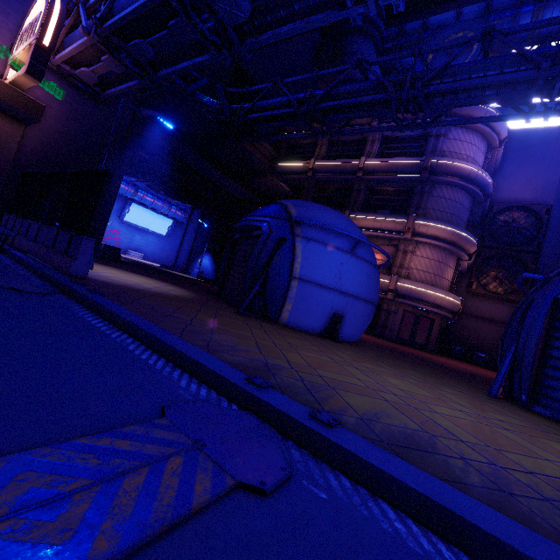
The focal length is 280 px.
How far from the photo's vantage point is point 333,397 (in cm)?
347

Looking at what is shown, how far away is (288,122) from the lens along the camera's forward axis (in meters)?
16.6

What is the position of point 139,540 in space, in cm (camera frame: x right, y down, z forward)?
(-57, 106, 114)

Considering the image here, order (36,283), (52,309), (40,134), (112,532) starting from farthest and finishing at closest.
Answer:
(40,134), (36,283), (52,309), (112,532)

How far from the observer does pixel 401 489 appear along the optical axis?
1924 mm

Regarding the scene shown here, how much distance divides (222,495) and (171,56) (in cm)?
1451

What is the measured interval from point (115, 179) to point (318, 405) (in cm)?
1990

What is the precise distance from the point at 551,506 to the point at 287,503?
2395 millimetres

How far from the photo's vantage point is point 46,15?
388 inches

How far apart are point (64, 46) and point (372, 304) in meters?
18.5

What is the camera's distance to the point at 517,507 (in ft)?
7.04

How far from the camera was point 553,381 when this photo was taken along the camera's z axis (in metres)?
7.03

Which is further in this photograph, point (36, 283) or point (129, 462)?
point (36, 283)

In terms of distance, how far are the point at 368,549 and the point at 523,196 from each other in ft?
107

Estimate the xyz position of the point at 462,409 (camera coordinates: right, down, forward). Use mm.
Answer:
(3268, 2312, 5016)

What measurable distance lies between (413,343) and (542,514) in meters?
20.8

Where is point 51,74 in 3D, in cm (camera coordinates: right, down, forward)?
(-1148, -1029, 1405)

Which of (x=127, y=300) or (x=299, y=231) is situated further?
(x=299, y=231)

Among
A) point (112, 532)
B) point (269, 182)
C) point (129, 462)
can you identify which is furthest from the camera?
point (269, 182)

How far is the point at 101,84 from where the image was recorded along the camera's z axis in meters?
14.6

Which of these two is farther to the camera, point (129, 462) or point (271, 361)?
point (271, 361)

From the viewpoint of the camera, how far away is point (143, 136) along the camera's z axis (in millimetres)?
20984

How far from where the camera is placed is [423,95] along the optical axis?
12.6 meters
